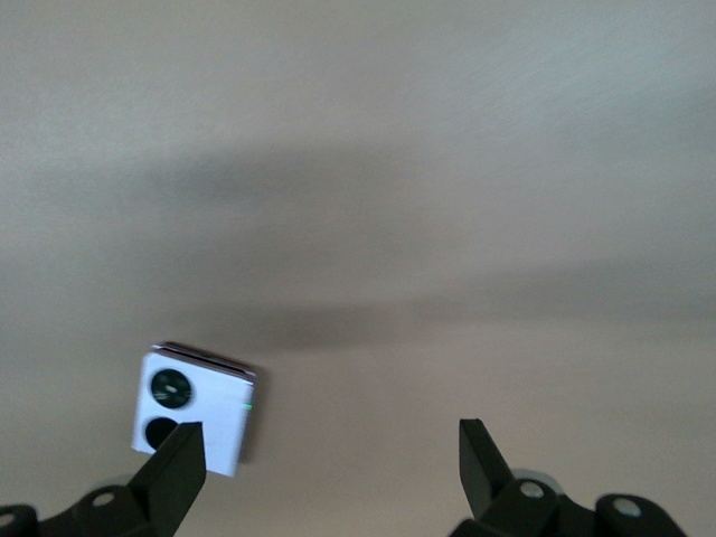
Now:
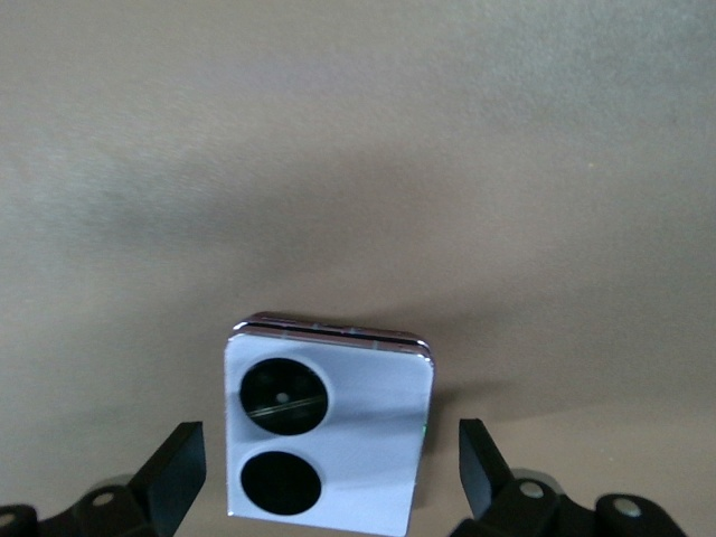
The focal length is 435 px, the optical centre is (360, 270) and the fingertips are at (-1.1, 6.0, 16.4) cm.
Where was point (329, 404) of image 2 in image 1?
[195, 397]
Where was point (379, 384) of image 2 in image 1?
[222, 391]
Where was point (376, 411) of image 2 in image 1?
[218, 404]
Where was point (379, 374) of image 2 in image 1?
[223, 385]
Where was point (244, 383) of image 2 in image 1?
[153, 379]
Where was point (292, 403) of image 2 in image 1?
[175, 393]
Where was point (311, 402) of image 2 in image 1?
[185, 394]
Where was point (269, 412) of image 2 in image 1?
[163, 396]
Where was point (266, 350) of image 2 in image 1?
[166, 364]
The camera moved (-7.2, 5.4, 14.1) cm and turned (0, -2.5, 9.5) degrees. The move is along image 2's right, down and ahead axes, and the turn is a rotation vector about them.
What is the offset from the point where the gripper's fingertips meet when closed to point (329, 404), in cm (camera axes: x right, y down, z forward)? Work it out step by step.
Same point in image 1: (195, 397)
Lens distortion: small
Corrected for the turn = (195, 397) rotated by (0, 2.5, -9.5) degrees = (239, 419)
Parallax in x = 239 - 329 = -90 px
Pixels from centre = 239 - 360 = -121 px
Depth = (focal length · move right - pixels from centre · move ahead) / parallax = (435 · (-7.2) - (-121) · 14.1) / (-90) = (-3132 - (-1706.1)) / (-90) = -1425.9 / (-90) = 15.8 cm
Right of the camera = (x - centre x) · depth / focal length = (329 - 360) · 15.8 / 435 = -1.1 cm
Down from the camera = (y - centre y) · depth / focal length = (404 - 270) · 15.8 / 435 = 4.9 cm
From the fingertips = (right, down, depth) - fingertips = (-1.1, 4.9, 15.8) - (-1.1, 6.0, 16.4) = (0.0, -1.1, -0.6) cm
Would closing now pinch that exact spot? maybe
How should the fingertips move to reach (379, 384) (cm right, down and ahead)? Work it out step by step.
Same point in image 1: (222, 391)
Lens distortion: small
Corrected for the turn = (222, 391) rotated by (0, 2.5, -9.5) degrees = (264, 409)
Parallax in x = 264 - 379 = -115 px
Pixels from centre = 264 - 360 = -96 px
Depth = (focal length · move right - pixels from centre · move ahead) / parallax = (435 · (-7.2) - (-96) · 14.1) / (-115) = (-3132 - (-1353.6)) / (-115) = -1778.4 / (-115) = 15.5 cm
Right of the camera = (x - centre x) · depth / focal length = (379 - 360) · 15.5 / 435 = 0.7 cm
Down from the camera = (y - centre y) · depth / focal length = (384 - 270) · 15.5 / 435 = 4.1 cm
From the fingertips = (right, down, depth) - fingertips = (0.7, 4.1, 15.5) - (-1.1, 6.0, 16.4) = (1.8, -1.9, -0.9) cm
Would closing now pinch that exact spot? no
